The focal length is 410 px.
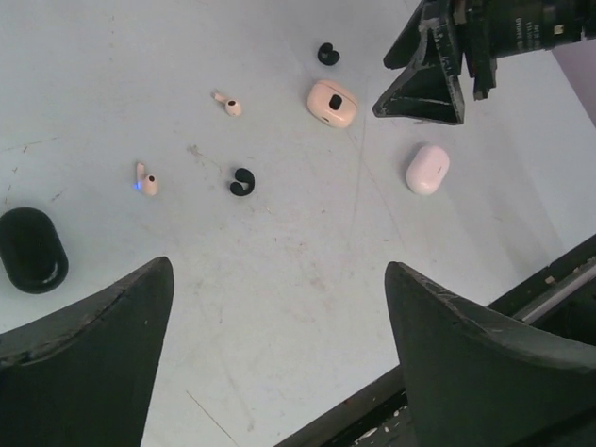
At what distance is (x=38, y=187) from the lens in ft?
1.044

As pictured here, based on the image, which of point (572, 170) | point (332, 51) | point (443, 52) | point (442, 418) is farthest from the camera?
point (572, 170)

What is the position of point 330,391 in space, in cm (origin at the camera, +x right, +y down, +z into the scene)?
(2.9, 15.1, 36.4)

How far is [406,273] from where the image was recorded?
0.431 ft

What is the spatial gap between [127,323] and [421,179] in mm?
390

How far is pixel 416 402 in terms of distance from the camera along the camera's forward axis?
4.64 inches

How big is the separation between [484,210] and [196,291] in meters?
0.356

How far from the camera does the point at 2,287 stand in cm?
29.1

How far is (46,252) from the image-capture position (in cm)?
29.2

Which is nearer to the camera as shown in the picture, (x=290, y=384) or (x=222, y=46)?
(x=290, y=384)

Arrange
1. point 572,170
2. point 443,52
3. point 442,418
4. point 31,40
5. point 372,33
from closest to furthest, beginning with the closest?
point 442,418, point 443,52, point 31,40, point 372,33, point 572,170

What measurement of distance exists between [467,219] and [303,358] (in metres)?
0.262

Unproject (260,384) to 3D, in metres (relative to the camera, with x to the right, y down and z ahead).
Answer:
(-0.032, 0.137, 0.343)

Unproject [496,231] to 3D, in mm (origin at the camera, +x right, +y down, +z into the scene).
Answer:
(240, 10, 498)

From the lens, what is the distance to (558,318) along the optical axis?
479mm

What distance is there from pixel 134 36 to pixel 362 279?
328 millimetres

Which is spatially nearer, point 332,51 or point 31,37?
point 31,37

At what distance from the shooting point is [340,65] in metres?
0.476

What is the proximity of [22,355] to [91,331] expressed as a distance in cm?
2.1

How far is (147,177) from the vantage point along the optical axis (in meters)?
0.338

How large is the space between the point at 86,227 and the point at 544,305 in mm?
504

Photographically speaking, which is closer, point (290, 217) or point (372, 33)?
point (290, 217)

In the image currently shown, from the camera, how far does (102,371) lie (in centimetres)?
9.5
